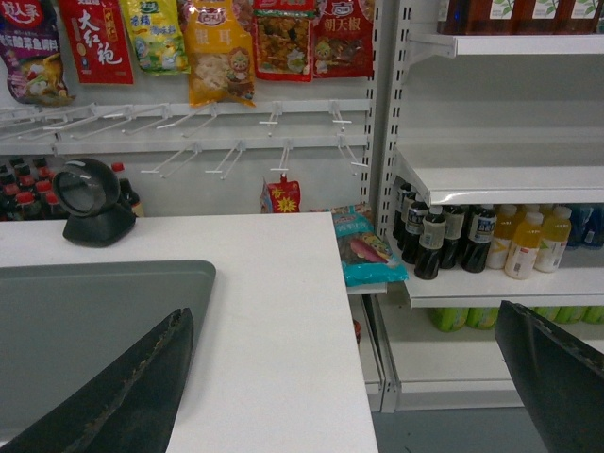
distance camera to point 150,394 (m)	0.08
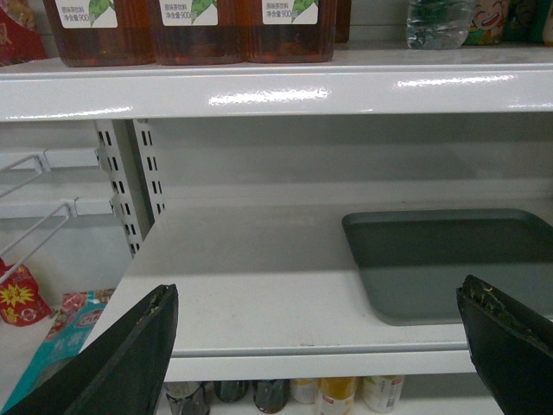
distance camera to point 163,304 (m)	0.09
